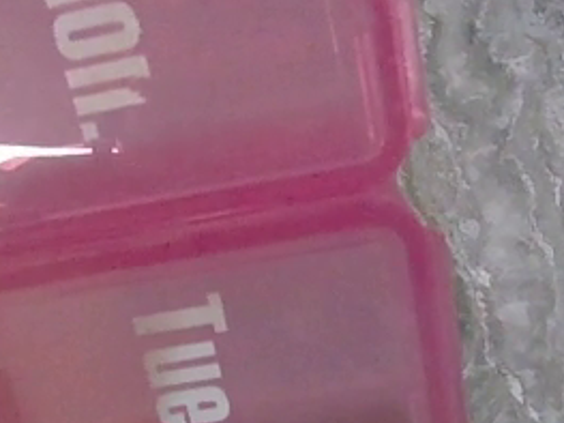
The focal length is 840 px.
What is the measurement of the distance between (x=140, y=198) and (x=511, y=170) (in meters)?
0.216

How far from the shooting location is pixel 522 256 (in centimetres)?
25.2

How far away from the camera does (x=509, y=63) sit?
0.262 m

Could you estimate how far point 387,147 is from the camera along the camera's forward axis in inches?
2.25

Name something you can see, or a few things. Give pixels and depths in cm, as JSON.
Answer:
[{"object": "pill case", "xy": [189, 391], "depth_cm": 6.0}]

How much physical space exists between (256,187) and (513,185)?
0.213 metres

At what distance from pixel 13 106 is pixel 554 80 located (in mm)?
228

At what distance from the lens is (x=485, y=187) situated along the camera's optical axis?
0.851ft

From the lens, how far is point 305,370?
0.059 m

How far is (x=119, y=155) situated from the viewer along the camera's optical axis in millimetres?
56

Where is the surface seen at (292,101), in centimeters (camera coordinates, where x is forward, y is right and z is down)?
(5.5, 0.1, -0.7)

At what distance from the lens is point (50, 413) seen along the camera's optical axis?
6.2 cm

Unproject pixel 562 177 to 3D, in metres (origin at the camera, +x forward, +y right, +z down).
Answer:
(0.252, 0.084, -0.010)

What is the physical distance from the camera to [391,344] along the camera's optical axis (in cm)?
5.9
